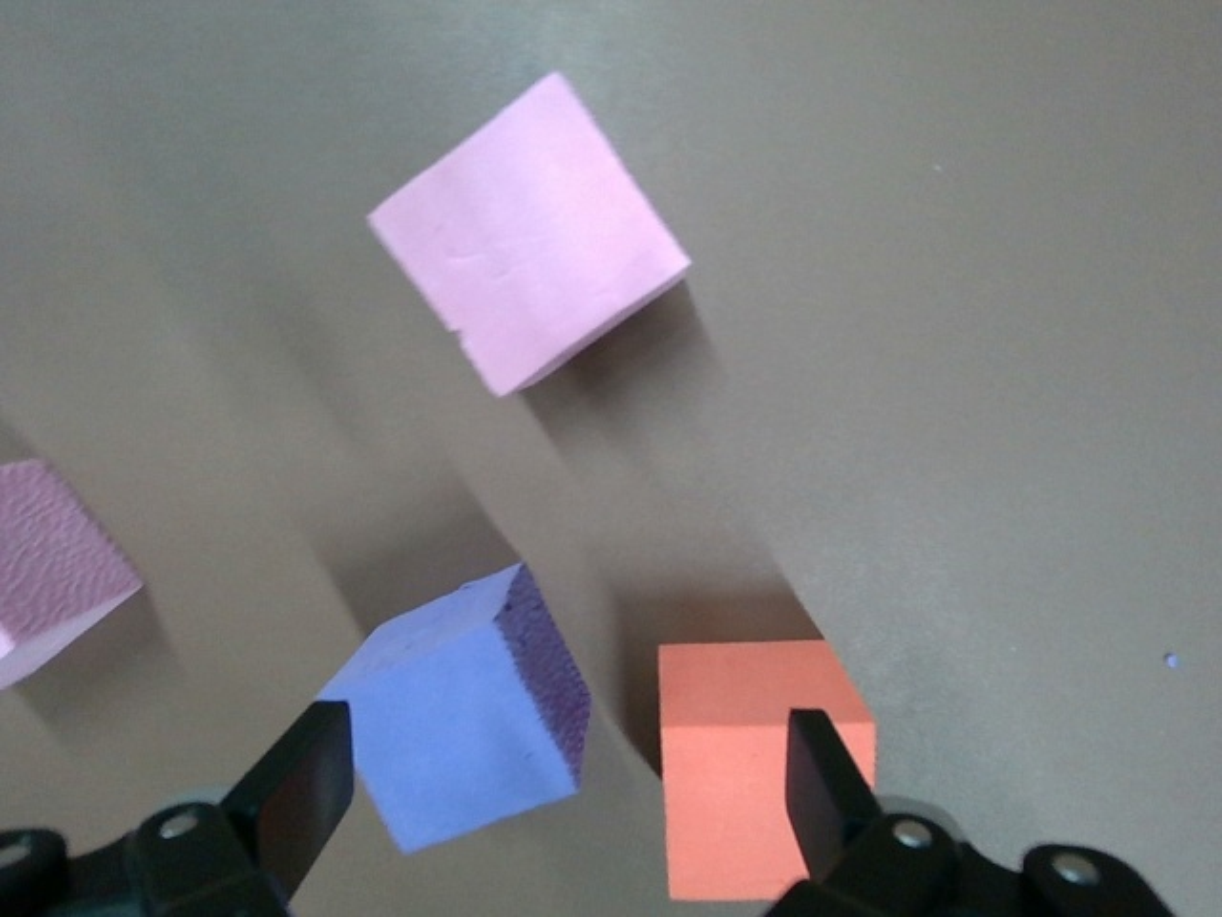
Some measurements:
Question: To line the orange block at column 736, row 755 up horizontally with the pink block at column 526, row 228 in the image, which way should it not slide, right or left?
Answer: right

Question: From the camera's perspective, is 'to the left of the orange block at column 736, row 755' a wrong description of where the purple block at column 459, row 736 is?
Answer: no

